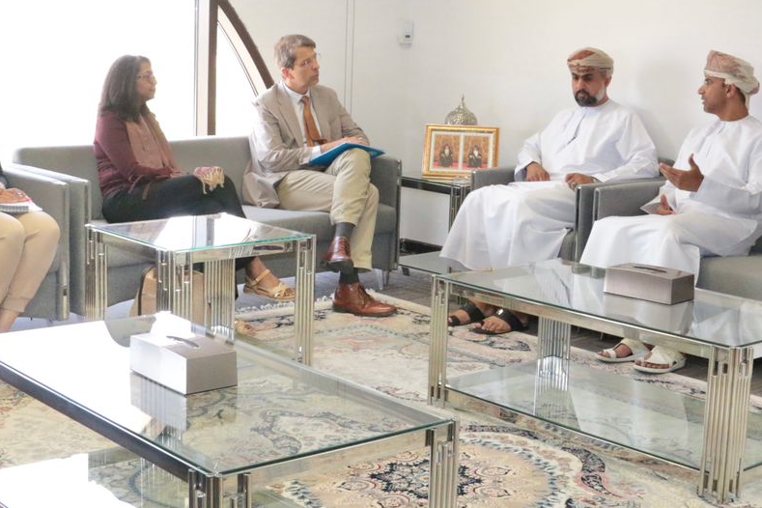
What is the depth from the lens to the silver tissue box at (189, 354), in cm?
324.2
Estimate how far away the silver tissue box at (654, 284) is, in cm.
443.0
